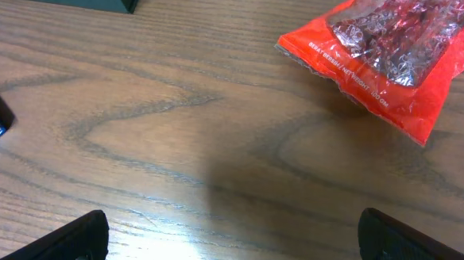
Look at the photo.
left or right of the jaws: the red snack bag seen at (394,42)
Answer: right
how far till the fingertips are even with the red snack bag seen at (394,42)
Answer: 9.8 cm
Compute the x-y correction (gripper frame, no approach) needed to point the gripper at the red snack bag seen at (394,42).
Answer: 10.3 cm to the right; 5.8 cm up
